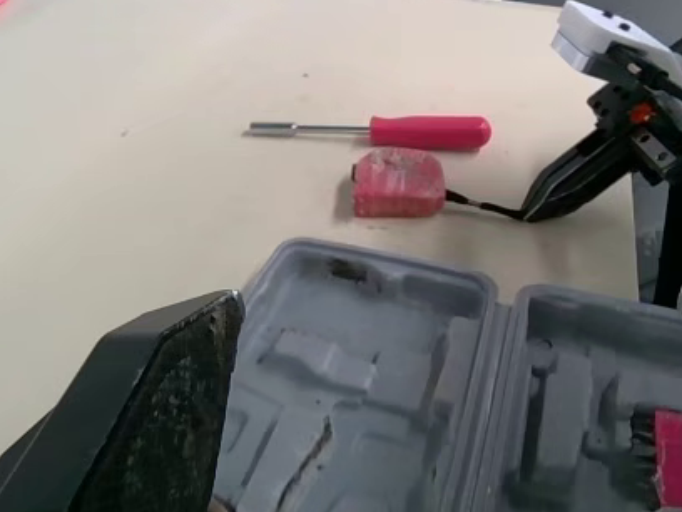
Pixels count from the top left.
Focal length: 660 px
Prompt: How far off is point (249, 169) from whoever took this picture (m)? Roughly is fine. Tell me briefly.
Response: About 0.44 m.

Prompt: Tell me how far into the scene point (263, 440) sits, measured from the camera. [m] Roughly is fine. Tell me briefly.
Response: 0.27 m or so.

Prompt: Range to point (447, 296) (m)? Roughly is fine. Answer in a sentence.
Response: I'd estimate 0.32 m.

